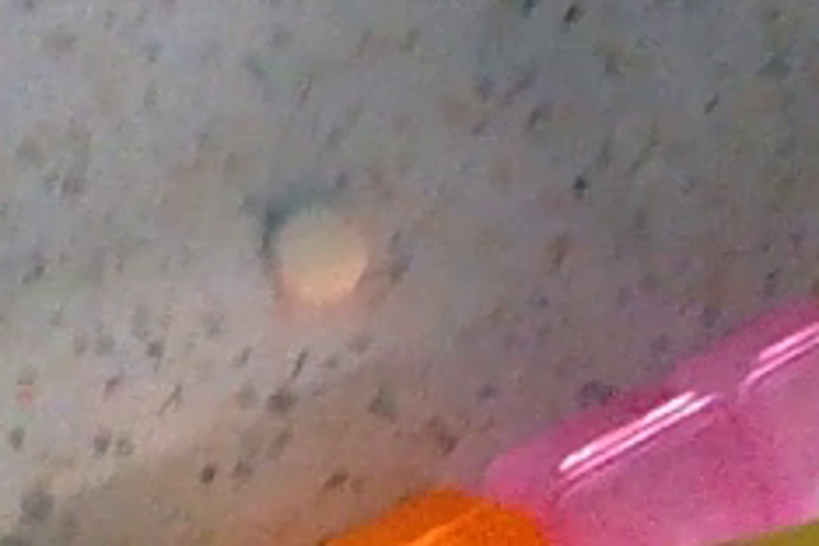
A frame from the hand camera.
Q1. Which side edge of the image is the strip not close to, left or right?
A1. left

Q2. Going sideways from the right border of the picture to the strip, would the path cross the pill located at (323, 253)'s horizontal position?
A2. no

